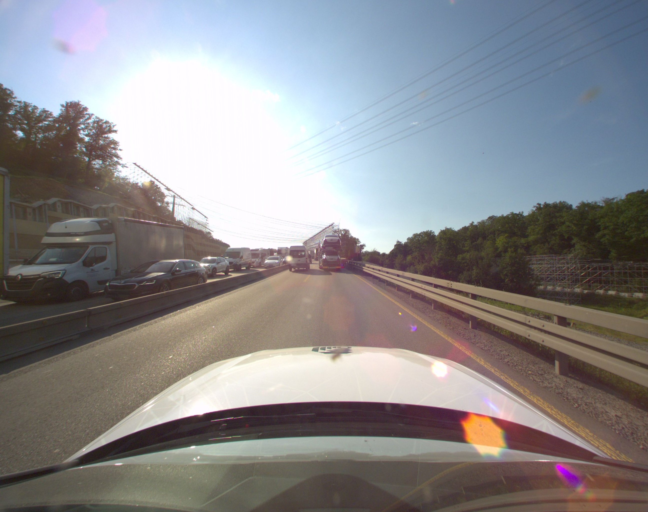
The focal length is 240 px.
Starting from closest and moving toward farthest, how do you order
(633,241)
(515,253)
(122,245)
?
(122,245) < (515,253) < (633,241)

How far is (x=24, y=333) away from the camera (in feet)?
12.9

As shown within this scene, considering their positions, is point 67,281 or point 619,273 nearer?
point 67,281

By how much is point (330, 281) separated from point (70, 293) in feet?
36.5

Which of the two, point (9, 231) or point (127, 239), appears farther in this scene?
point (127, 239)

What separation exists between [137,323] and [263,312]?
2834 millimetres

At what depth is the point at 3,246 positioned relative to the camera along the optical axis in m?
6.57

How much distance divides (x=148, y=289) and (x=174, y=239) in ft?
22.6

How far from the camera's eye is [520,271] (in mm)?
65364

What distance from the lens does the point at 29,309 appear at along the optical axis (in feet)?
24.3

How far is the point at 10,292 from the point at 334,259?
19699 mm

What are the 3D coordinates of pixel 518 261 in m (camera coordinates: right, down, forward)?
(49.02, 1.80, 62.54)

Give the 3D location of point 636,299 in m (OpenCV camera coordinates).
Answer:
(75.02, 10.86, 58.98)

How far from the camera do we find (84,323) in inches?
191

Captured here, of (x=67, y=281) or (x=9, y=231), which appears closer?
(x=9, y=231)

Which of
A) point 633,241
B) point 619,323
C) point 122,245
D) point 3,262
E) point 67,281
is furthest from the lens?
point 633,241

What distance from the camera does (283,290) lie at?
36.3 feet

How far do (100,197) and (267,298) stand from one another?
98197 mm

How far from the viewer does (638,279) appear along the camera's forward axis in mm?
68648

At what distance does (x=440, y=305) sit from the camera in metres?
7.79

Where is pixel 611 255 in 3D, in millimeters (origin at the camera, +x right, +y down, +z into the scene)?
(88354, 151, 75601)

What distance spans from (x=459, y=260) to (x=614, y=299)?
36.4 metres

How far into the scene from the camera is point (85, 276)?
9099mm
